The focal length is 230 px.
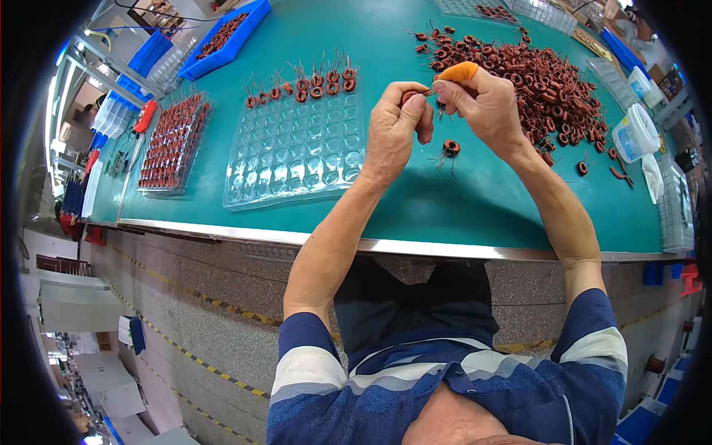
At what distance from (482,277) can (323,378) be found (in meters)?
0.423

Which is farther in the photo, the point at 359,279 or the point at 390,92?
the point at 359,279

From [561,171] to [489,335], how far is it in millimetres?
373

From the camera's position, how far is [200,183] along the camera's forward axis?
42.5 centimetres

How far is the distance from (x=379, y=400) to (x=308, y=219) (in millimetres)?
294

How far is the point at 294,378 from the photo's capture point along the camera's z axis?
194mm

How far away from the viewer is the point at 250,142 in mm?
400

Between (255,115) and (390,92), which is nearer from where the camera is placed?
(390,92)

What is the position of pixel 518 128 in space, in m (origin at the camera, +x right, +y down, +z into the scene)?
(0.169, -0.112, 0.191)

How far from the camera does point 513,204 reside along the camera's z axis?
326mm

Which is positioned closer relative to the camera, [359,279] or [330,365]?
[330,365]

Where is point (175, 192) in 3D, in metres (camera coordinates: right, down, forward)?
(-0.471, -0.092, 0.414)

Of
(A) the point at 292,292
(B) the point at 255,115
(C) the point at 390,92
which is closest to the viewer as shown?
(C) the point at 390,92

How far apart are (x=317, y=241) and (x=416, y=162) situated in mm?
205

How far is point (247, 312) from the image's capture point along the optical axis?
1.097m

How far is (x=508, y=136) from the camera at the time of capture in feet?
0.650

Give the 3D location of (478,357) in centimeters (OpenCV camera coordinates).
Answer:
(15.0, 16.9, 23.9)

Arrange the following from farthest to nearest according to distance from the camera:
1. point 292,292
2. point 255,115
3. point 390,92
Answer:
point 255,115
point 292,292
point 390,92

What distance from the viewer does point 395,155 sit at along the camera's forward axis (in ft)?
0.788

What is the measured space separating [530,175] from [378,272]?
15.66 inches

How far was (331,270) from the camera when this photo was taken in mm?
297

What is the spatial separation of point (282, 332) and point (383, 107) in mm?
303

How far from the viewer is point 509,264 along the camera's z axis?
37.40 inches
